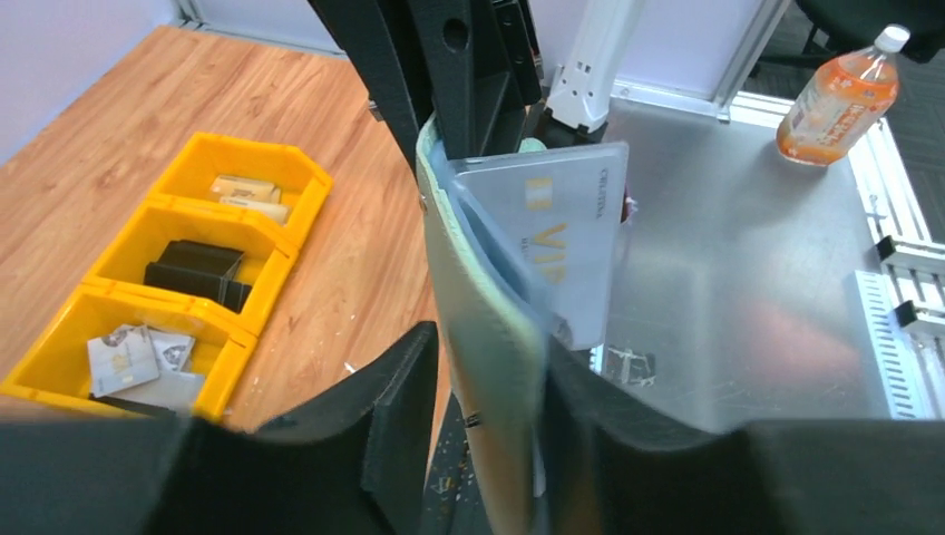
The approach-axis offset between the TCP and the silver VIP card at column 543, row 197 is 0.020 metres.
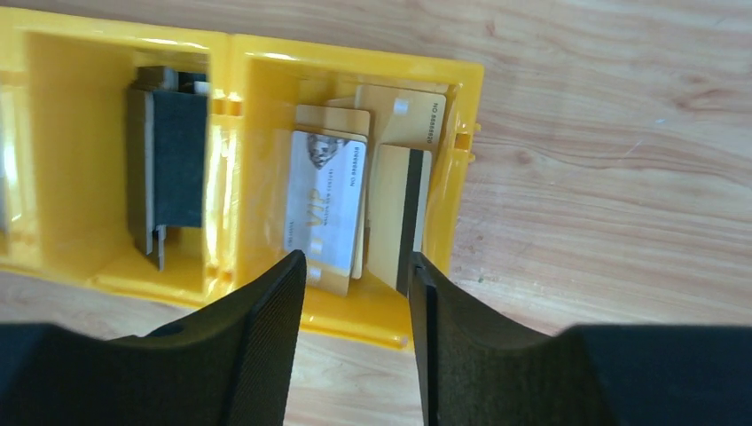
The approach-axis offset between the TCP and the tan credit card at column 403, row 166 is 0.096 metres.
